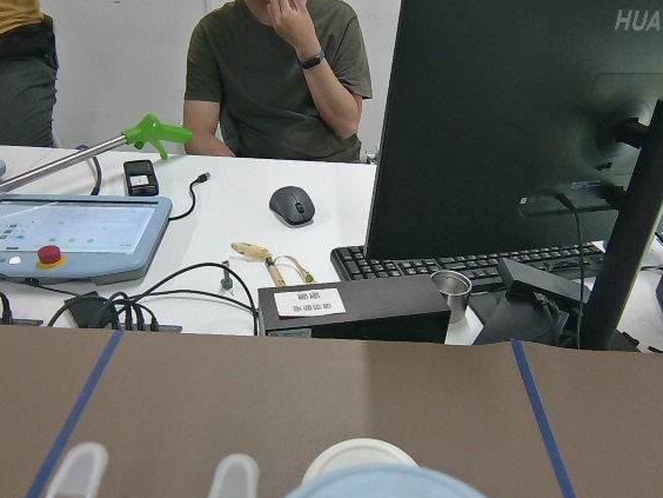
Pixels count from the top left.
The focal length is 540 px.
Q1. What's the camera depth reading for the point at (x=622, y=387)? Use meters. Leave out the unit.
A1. 0.51

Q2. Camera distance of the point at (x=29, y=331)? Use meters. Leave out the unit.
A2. 0.54

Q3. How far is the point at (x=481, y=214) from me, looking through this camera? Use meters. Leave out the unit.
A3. 0.61

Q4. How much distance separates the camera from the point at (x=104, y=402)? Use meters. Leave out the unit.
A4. 0.47

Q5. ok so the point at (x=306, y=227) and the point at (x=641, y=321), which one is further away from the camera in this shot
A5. point at (x=306, y=227)

